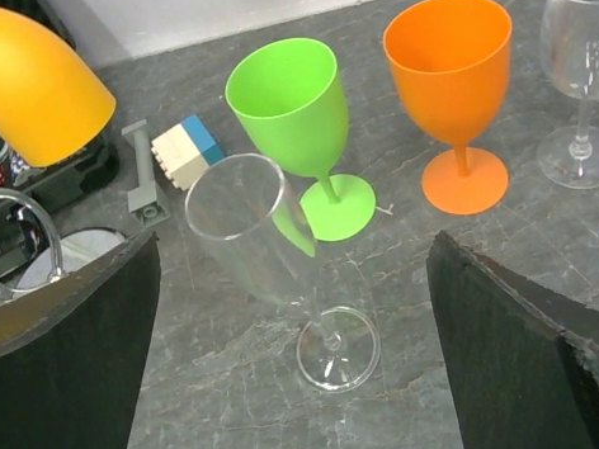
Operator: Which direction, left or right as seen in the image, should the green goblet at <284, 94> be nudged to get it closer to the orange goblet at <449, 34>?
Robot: right
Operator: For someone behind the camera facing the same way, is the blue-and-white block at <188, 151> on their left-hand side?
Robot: yes
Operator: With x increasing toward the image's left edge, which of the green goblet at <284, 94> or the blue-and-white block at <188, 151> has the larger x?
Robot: the blue-and-white block
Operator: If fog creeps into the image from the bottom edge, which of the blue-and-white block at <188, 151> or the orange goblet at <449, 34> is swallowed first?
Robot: the blue-and-white block
